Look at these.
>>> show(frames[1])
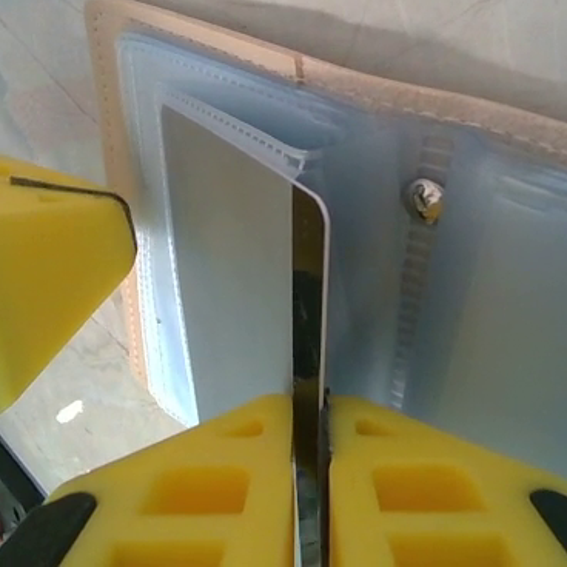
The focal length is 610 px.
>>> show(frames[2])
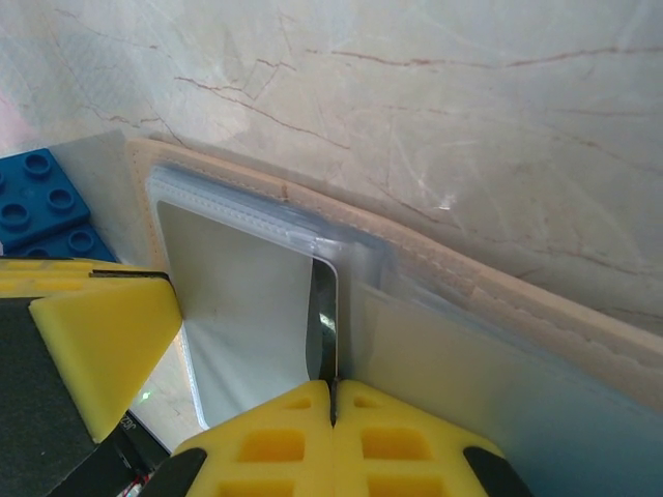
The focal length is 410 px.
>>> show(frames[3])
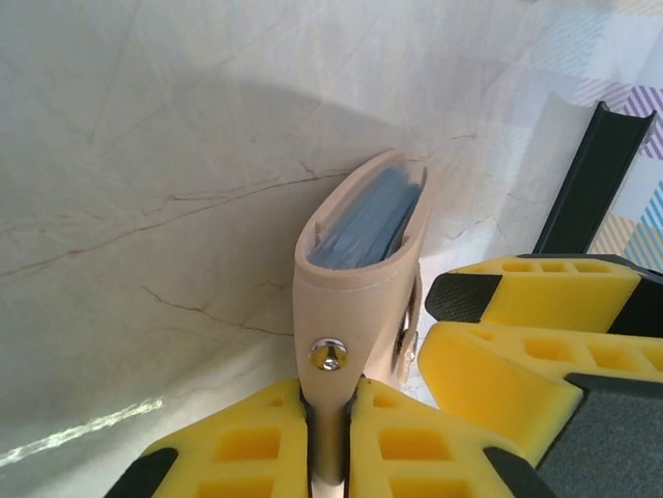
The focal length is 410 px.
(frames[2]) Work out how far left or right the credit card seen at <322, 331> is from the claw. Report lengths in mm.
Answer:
Just about 2 mm to the left.
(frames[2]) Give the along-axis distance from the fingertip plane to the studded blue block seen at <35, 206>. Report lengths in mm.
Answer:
76 mm or so.
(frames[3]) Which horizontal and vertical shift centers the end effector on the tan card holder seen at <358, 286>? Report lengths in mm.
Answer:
About 5 mm to the right and 32 mm up.
